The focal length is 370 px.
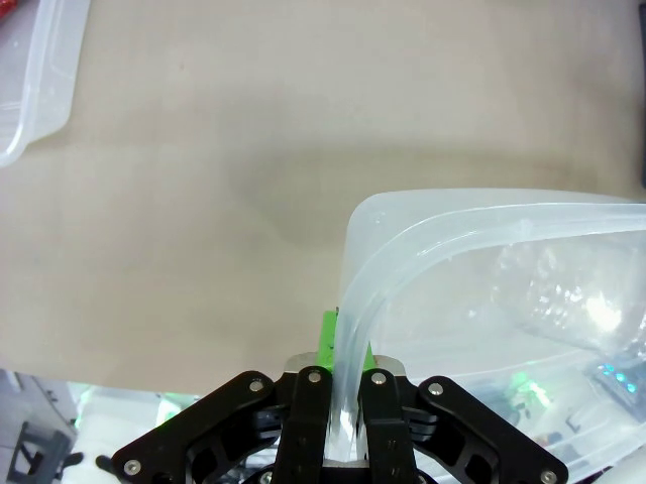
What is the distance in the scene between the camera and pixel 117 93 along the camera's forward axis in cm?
26.2

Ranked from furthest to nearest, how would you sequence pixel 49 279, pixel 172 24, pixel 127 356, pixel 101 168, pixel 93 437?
pixel 93 437
pixel 127 356
pixel 49 279
pixel 101 168
pixel 172 24

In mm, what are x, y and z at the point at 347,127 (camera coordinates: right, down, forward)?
(21, -103, 303)

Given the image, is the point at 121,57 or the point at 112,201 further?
the point at 112,201

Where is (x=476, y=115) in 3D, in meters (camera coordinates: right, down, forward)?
(0.146, -0.126, 0.313)

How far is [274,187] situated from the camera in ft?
1.023

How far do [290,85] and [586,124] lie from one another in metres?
0.338

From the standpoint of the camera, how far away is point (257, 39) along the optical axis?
0.267 metres

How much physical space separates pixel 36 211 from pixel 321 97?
29.6cm

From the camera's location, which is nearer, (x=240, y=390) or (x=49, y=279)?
(x=240, y=390)

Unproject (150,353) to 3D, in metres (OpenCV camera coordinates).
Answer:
(-0.184, 0.114, 0.351)

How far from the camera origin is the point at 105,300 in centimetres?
32.4

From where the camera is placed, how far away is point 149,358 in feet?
1.156

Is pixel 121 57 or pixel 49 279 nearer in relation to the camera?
pixel 121 57

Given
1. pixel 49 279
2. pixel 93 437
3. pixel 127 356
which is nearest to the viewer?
pixel 49 279

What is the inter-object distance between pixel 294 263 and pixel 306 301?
0.139 feet

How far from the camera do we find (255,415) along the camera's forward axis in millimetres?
98

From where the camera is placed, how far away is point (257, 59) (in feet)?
0.895

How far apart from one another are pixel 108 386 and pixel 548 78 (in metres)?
0.603

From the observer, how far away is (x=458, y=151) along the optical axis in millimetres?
323

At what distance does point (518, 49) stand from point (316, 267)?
11.87 inches

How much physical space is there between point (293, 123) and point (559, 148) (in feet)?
0.950

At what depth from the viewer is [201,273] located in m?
0.329
